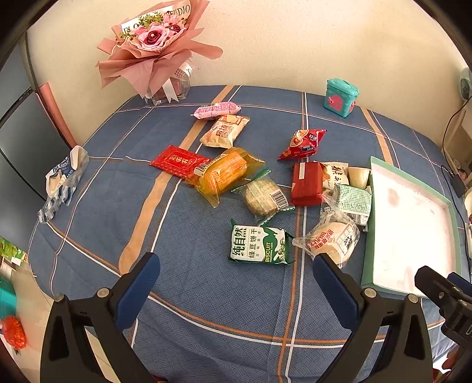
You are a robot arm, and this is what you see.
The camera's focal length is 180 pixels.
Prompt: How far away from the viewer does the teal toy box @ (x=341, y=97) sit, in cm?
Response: 33.6 centimetres

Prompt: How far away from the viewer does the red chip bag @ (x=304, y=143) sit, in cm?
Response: 25.6 centimetres

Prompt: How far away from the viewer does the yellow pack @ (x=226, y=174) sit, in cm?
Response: 24.1 centimetres

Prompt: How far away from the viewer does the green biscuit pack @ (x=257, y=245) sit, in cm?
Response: 19.6 centimetres

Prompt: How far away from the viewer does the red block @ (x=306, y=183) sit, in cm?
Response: 23.3 centimetres

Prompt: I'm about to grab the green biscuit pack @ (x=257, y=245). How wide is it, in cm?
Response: 4.1 centimetres

